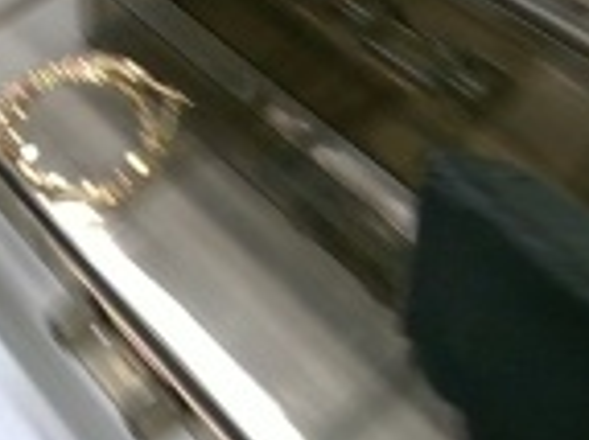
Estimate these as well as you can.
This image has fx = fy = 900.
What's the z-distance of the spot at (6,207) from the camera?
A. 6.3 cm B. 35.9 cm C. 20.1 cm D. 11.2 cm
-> C.
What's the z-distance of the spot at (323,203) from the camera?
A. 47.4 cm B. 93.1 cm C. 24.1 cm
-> C.
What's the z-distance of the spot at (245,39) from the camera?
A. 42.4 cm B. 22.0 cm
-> B.
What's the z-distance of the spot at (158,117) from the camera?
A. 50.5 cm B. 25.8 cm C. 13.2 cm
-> B.
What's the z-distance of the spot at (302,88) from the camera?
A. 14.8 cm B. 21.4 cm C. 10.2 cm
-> B.
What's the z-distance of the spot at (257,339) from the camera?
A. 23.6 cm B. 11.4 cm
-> A.
